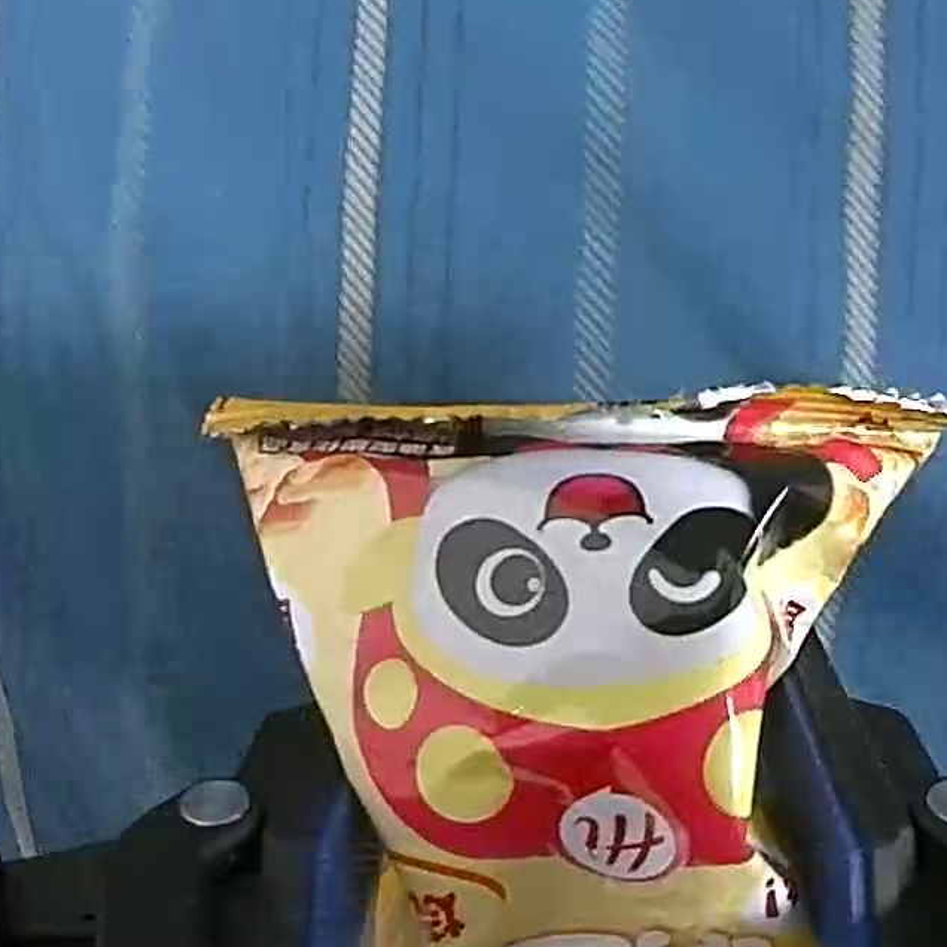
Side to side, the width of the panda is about 4 cm.
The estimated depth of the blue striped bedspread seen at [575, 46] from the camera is 12 cm.
